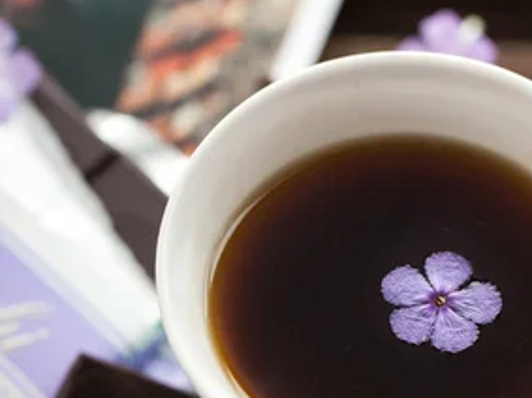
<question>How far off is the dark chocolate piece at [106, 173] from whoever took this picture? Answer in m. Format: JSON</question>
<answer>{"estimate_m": 0.411}</answer>
